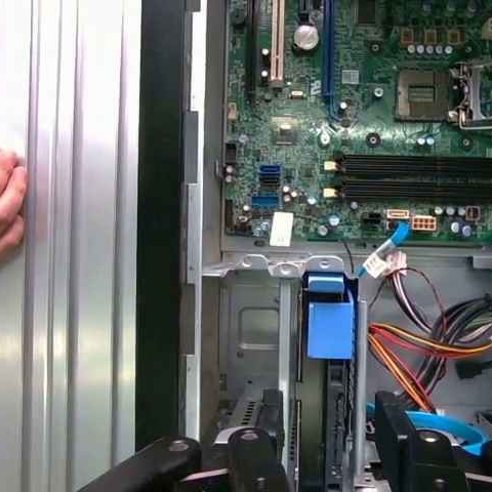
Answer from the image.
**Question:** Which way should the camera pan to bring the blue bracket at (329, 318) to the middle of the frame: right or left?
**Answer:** right

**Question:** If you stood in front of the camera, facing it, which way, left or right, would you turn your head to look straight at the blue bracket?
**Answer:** left

